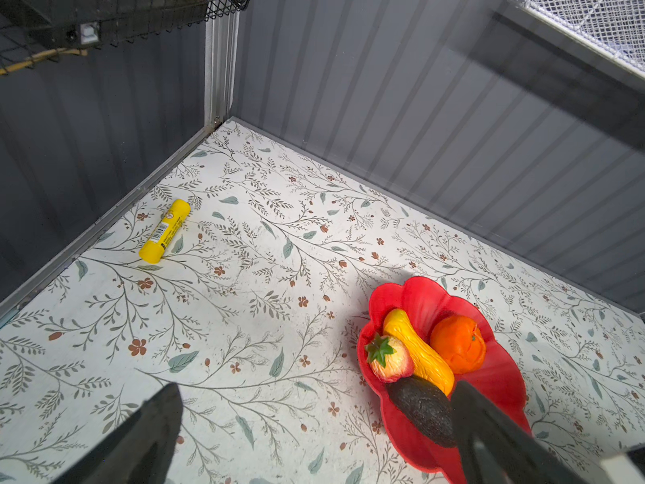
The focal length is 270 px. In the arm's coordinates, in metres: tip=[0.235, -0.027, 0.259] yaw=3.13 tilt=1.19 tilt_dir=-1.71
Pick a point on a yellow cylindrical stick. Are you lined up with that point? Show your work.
Yellow cylindrical stick: pixel (165, 231)
Going straight down, the gripper lands at: (238, 459)
Offset right in the picture ≈ -0.141 m
Offset up in the picture ≈ 0.229 m
Picture right, in the arm's axes = (cos(yaw), sin(yaw)) = (cos(3.13), sin(3.13)) = (-1.000, 0.012)
Picture up, in the arm's axes = (-sin(yaw), cos(yaw)) = (-0.012, -1.000)
Move = offset right × picture right + offset up × picture up = -0.141 × (-1.000, 0.012) + 0.229 × (-0.012, -1.000) = (0.138, -0.231) m
New position = tip + move = (0.235, -0.027) + (0.138, -0.231) = (0.373, -0.258) m
Distance to move = √(0.138² + (-0.231)²) = 0.269 m
Lined up (within 0.02 m)? 0.269 ≥ 0.02, so no
